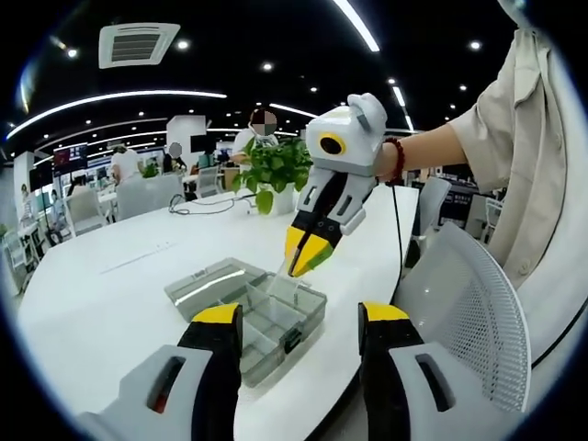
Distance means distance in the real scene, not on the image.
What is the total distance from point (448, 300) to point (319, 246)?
0.177 metres

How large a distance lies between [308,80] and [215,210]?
445.7 centimetres

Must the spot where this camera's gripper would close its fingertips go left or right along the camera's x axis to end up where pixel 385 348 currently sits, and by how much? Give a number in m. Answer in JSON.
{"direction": "right", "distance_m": 0.030}

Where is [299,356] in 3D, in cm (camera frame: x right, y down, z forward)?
(0.1, 17.3, 20.3)

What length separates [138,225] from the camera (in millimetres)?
657

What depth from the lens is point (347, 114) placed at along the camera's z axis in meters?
0.165

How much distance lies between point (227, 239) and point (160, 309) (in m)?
0.319

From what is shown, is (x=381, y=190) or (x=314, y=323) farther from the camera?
(x=381, y=190)

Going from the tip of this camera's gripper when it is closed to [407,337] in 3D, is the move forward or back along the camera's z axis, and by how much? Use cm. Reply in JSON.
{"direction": "back", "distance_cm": 5.4}

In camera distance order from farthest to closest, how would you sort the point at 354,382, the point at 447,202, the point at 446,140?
the point at 447,202 > the point at 446,140 > the point at 354,382

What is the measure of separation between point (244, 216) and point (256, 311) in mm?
537

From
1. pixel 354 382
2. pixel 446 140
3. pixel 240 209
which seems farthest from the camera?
pixel 240 209

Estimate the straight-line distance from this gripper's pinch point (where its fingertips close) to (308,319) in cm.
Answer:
11.9

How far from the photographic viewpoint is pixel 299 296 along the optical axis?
281 millimetres

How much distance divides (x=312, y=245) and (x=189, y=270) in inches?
13.34

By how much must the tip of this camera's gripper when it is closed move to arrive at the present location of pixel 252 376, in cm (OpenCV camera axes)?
(-5.1, 9.9, 2.9)

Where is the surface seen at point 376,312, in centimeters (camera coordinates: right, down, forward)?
(4.0, 4.8, 8.6)

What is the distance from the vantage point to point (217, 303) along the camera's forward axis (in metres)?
0.237

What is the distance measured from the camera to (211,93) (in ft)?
11.710

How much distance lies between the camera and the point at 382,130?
0.548 ft

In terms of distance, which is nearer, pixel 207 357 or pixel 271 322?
pixel 207 357

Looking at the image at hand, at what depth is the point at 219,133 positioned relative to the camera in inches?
209.51

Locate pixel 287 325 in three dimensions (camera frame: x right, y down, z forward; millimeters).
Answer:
(-17, 146, 239)

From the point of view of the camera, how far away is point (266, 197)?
2.321 ft

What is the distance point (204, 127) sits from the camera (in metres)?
4.839

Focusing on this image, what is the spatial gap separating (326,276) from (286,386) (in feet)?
0.797
